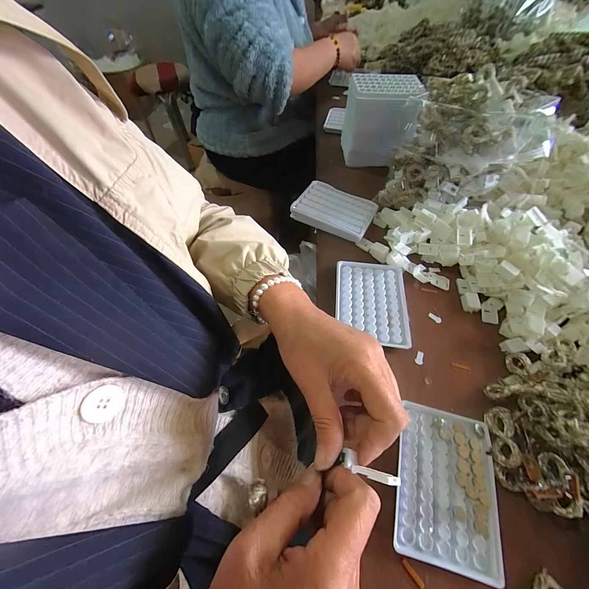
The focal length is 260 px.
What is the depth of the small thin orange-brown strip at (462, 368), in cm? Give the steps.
Endpoints: (450, 365), (471, 369)
True span ≈ 2.6 cm
Span in pixels = √((471 − 450)² + (369 − 365)²) = 21 px
Distance = focal length × true span ÷ span in pixels = 260 × 2.6 ÷ 21 = 32.2 cm
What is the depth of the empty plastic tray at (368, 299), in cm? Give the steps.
Endpoints: (380, 264), (381, 345)
True span ≈ 11.5 cm
Span in pixels = √((381 − 380)² + (345 − 264)²) = 81 px
Distance = focal length × true span ÷ span in pixels = 260 × 11.5 ÷ 81 = 36.9 cm
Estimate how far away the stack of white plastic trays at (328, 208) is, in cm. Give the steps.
Endpoints: (297, 197), (369, 226)
True span ≈ 13.6 cm
Span in pixels = √((369 − 297)² + (226 − 197)²) = 78 px
Distance = focal length × true span ÷ span in pixels = 260 × 13.6 ÷ 78 = 45.3 cm
